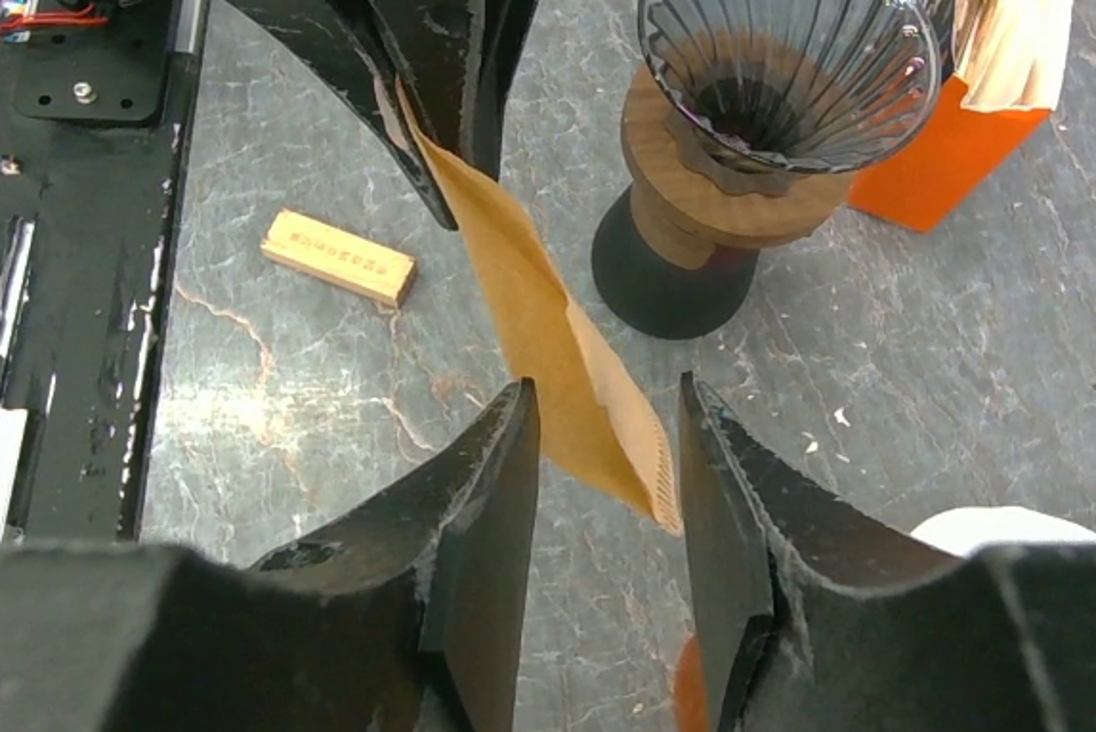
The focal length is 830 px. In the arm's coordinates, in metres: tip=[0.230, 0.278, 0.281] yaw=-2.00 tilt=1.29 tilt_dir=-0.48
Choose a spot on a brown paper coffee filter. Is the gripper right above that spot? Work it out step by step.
Brown paper coffee filter: pixel (600, 425)
Spot straight below the gripper: (604, 402)
Error right in the picture: about -0.001 m
Error up in the picture: about -0.004 m
Picture right, in the arm's axes = (cos(yaw), sin(yaw)) = (cos(-2.00), sin(-2.00)) = (-0.416, -0.909)
Picture up, in the arm's axes = (-sin(yaw), cos(yaw)) = (0.909, -0.416)
Move = error right * picture right + error up * picture up = -0.001 * (-0.416, -0.909) + (-0.004) * (0.909, -0.416) = (-0.003, 0.003) m
Target = tip + move = (0.230, 0.278) + (-0.003, 0.003) = (0.227, 0.281) m
Length of the move = sqrt((-0.003)^2 + 0.003^2) = 0.004 m
Lined up (within 0.02 m)? 0.004 < 0.02, so yes
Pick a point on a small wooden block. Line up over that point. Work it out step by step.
Small wooden block: pixel (308, 245)
Spot straight below the gripper: (604, 402)
Error right in the picture: about -0.112 m
Error up in the picture: about 0.151 m
Picture right, in the arm's axes = (cos(yaw), sin(yaw)) = (cos(-2.00), sin(-2.00)) = (-0.416, -0.909)
Picture up, in the arm's axes = (-sin(yaw), cos(yaw)) = (0.909, -0.416)
Move = error right * picture right + error up * picture up = -0.112 * (-0.416, -0.909) + 0.151 * (0.909, -0.416) = (0.184, 0.039) m
Target = tip + move = (0.230, 0.278) + (0.184, 0.039) = (0.414, 0.317) m
Length of the move = sqrt(0.184^2 + 0.039^2) = 0.188 m
Lined up to begin with (within 0.02 m)? 0.188 >= 0.02, so no
